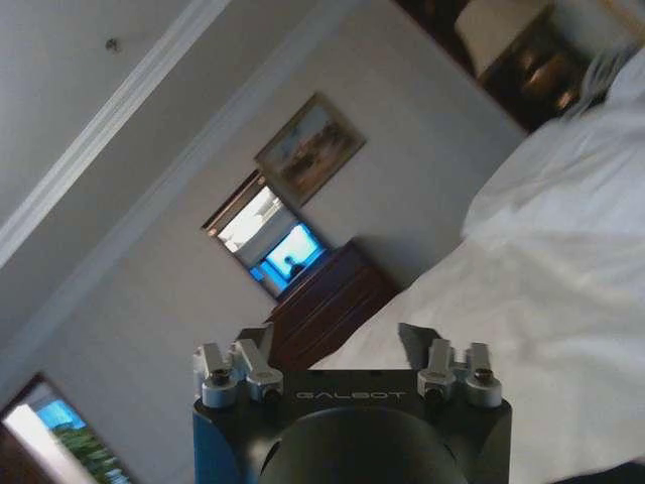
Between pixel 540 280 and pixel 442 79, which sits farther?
pixel 442 79

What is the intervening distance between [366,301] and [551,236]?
224.9cm

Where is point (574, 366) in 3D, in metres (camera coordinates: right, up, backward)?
(0.287, -0.135, -0.438)

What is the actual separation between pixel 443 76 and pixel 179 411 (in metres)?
3.85

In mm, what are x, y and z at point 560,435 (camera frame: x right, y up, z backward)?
(237, -185, -383)

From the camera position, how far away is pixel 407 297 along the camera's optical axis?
1316 mm

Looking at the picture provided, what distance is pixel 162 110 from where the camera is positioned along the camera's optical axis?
282.6 cm

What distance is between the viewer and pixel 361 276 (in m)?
2.95

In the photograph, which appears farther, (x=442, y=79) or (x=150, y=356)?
(x=150, y=356)

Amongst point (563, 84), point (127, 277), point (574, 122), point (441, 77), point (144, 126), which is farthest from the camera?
point (127, 277)

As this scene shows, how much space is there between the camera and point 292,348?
120.78 inches

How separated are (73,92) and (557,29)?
2.65 meters

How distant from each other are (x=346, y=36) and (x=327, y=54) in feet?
0.71

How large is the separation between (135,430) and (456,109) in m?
4.20

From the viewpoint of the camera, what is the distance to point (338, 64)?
131.37 inches

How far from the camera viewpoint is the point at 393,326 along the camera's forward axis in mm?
1117

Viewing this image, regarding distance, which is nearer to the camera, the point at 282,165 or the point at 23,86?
the point at 23,86

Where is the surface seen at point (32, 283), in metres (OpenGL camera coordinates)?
(-2.409, -0.322, -3.311)

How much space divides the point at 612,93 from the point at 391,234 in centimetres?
215.5

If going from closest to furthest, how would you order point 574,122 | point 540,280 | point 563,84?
point 540,280
point 574,122
point 563,84

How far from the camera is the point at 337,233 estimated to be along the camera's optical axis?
3442mm

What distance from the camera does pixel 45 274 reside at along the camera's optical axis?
3.35 m

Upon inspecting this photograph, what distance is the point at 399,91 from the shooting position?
3.28 metres
